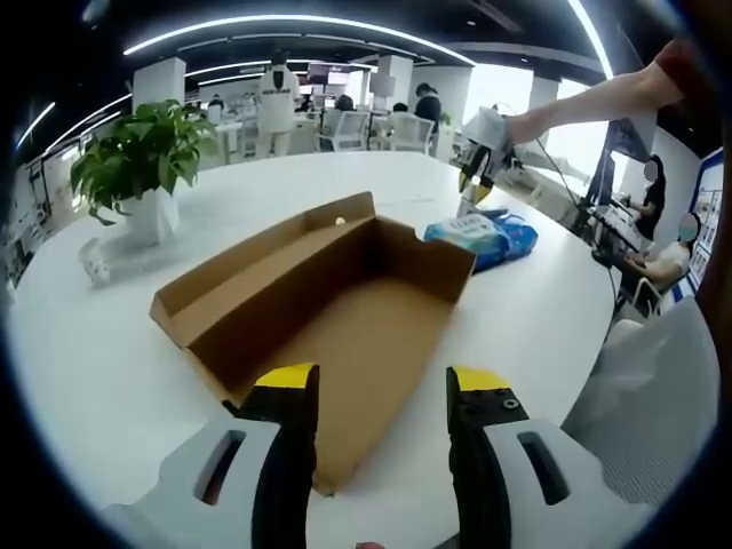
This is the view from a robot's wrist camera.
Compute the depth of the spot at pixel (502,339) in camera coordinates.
Roughly 29.2 centimeters.
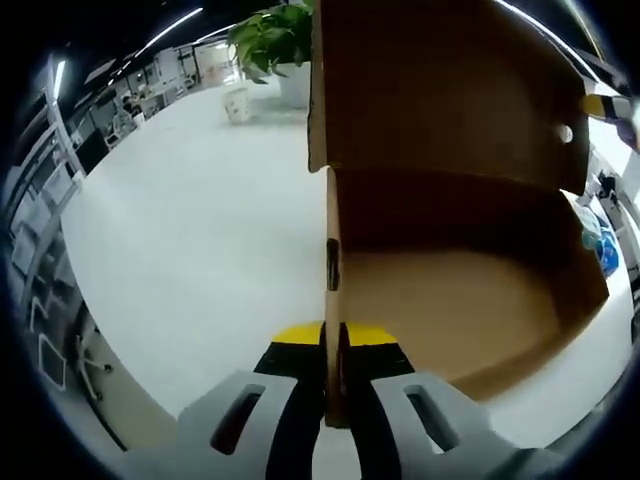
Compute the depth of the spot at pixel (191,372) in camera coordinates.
Roughly 12.9 centimeters.
